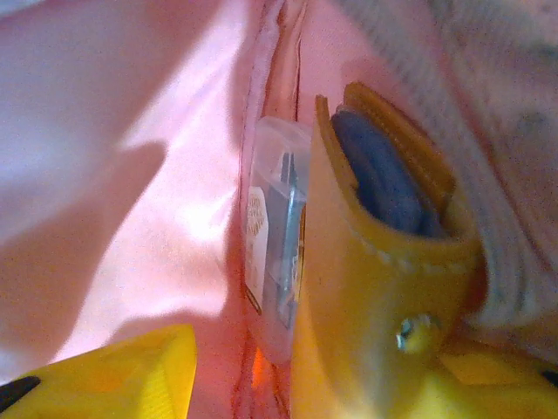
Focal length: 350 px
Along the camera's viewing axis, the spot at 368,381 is 6.8 centimeters out.
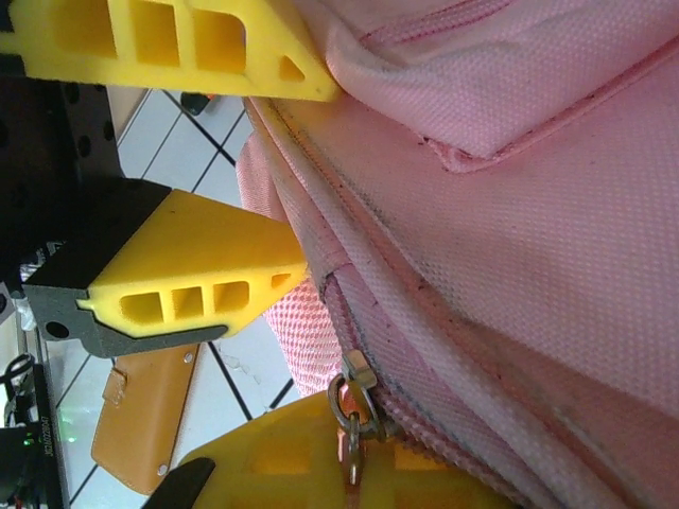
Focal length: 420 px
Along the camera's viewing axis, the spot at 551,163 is 9.2 centimeters out.
